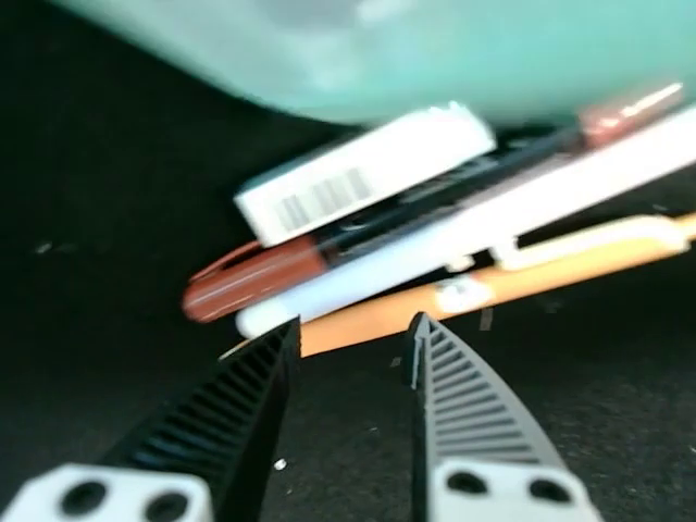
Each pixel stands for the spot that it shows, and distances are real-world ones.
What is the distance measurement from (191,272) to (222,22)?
7.2cm

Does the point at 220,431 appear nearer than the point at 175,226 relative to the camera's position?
Yes

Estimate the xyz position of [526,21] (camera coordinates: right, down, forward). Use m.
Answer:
(0.045, -0.060, 0.124)

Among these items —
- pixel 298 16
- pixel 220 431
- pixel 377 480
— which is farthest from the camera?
pixel 377 480

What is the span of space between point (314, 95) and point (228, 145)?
28 millimetres

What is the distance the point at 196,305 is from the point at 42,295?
0.171 ft

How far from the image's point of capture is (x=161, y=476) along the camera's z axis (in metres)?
0.08

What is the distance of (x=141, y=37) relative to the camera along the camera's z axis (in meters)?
0.13

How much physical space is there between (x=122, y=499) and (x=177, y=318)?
0.09m

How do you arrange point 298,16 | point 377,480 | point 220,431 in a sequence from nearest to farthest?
point 220,431 < point 298,16 < point 377,480

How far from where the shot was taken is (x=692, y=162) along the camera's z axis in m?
0.13

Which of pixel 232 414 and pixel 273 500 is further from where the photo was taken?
pixel 273 500

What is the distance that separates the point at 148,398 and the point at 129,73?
0.11m

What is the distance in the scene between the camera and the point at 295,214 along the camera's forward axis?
5.48 inches

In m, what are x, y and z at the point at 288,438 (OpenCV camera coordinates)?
(-0.021, 0.064, 0.174)

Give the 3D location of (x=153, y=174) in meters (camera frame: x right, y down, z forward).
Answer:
(-0.056, -0.025, 0.143)

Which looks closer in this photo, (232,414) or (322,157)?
(232,414)

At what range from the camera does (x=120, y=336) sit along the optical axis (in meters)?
0.16

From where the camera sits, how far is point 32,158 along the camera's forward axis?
0.14 meters

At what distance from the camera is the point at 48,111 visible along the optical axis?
0.14 meters

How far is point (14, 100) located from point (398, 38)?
107 millimetres

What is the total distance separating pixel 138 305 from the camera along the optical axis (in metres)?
0.16

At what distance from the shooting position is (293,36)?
5.05 inches
